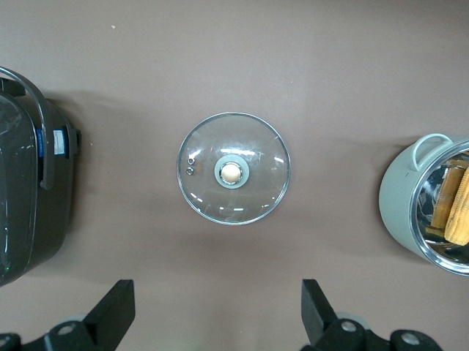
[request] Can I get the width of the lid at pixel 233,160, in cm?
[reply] 23.8 centimetres.
